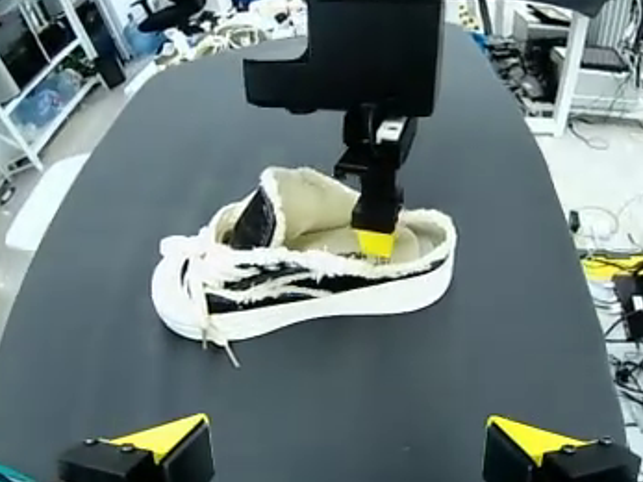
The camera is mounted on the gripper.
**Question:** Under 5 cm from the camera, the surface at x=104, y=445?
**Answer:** no

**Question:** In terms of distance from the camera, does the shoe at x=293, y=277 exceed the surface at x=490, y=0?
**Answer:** no

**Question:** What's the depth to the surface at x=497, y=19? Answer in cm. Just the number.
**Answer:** 186.7

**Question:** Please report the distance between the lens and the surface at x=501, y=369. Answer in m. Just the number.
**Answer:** 0.259

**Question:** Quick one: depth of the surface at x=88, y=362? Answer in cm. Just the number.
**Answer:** 34.4

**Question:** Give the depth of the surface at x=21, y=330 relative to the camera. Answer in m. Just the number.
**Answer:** 0.401

